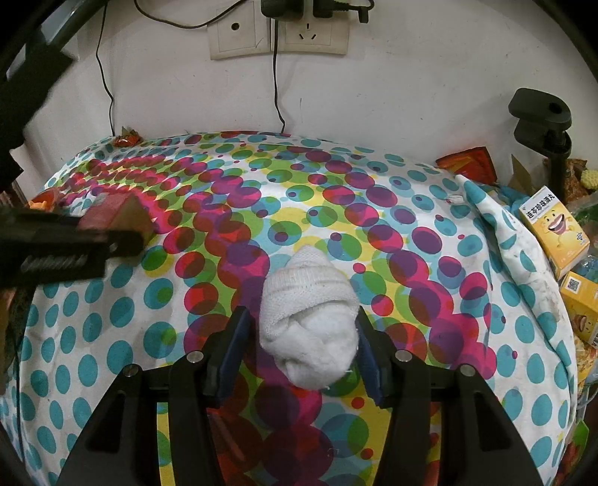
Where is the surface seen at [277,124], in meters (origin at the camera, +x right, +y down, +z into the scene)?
(-0.028, -0.171, 0.269)

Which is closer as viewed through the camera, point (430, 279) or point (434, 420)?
point (434, 420)

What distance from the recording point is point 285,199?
192mm

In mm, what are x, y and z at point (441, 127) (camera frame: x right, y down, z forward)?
(173, -152, 207)

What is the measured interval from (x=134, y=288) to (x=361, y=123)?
0.948 feet

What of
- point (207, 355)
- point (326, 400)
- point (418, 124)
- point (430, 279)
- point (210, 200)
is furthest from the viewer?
point (418, 124)

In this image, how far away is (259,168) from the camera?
225 millimetres

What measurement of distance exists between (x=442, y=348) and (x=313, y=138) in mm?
270

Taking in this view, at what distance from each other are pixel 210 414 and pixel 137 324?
7.6cm

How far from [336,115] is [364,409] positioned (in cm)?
28.8

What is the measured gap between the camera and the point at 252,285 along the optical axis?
5.54 inches

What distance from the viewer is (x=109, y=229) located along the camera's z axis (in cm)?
11.3

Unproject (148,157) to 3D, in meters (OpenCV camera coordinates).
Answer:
(-0.223, -0.143, 0.266)

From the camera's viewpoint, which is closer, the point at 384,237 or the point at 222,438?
the point at 222,438

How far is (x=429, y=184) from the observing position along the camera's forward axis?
0.21 m

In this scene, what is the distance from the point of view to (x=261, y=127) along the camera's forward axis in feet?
0.91

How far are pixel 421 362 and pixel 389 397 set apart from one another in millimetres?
18

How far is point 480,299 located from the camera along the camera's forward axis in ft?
0.37

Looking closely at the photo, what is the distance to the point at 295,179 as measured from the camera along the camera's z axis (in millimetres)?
211

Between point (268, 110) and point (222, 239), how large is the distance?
0.20m

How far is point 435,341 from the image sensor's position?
113 mm

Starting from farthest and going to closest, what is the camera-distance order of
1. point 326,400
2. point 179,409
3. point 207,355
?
point 326,400 > point 207,355 > point 179,409

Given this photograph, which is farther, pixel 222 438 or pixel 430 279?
pixel 430 279
